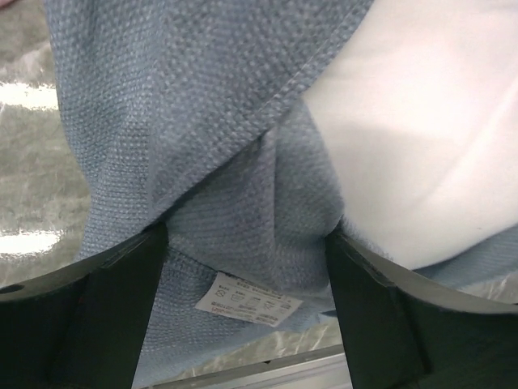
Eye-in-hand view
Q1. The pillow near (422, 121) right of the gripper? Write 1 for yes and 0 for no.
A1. 1

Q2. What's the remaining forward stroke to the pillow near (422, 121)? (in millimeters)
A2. About 23 mm

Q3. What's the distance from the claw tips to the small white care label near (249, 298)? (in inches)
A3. About 1.4 in

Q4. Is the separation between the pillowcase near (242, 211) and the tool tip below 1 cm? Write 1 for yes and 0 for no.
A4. 0

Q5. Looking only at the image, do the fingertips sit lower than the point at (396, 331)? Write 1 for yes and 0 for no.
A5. 0

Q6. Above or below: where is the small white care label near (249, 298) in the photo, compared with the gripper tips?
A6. Below

